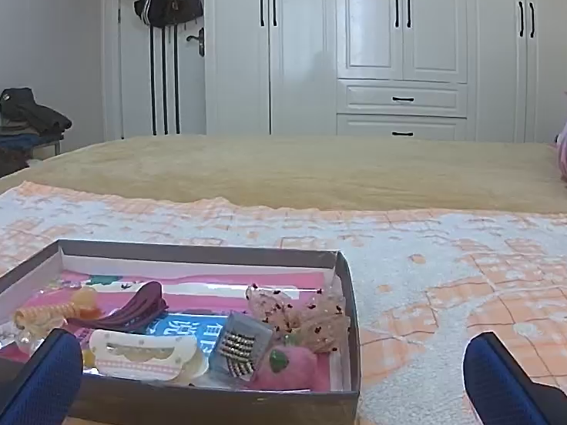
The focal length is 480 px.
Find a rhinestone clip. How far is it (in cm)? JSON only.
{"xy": [237, 347], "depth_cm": 29.5}
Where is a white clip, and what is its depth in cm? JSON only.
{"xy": [143, 356], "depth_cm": 26.6}
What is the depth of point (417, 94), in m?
2.65
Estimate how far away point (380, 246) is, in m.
0.55
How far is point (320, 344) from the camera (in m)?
0.30
